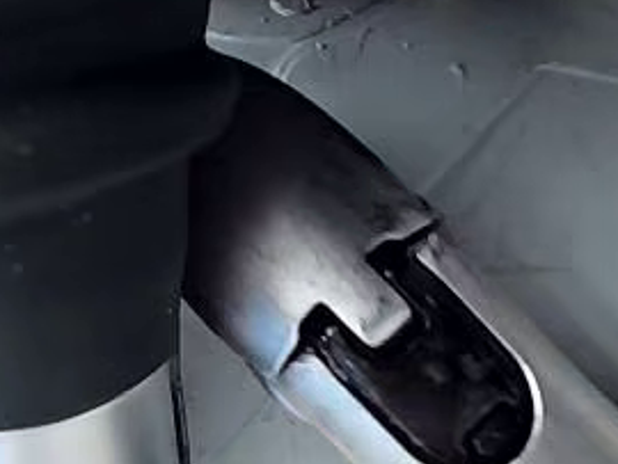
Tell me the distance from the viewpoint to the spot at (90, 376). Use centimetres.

About 6.0 centimetres.

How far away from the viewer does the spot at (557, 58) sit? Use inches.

About 3.6 inches.

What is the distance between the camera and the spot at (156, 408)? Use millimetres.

About 62 millimetres.

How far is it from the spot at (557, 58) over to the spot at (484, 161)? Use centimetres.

About 1.7 centimetres.

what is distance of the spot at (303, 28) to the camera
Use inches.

About 3.7 inches.

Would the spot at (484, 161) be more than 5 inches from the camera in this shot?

No.

